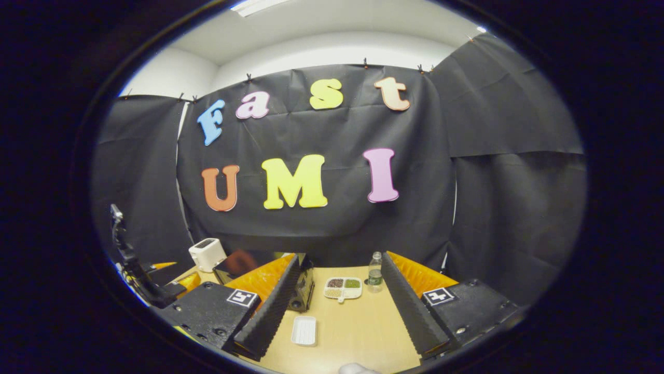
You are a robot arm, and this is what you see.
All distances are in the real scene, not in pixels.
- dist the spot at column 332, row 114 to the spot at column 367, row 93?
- 254 mm
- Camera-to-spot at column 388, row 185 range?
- 780 mm
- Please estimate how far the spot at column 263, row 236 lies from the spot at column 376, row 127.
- 902 mm
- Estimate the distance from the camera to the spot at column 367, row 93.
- 775 mm
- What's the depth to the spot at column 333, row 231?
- 810 mm
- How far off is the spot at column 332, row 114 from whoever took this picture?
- 793 mm
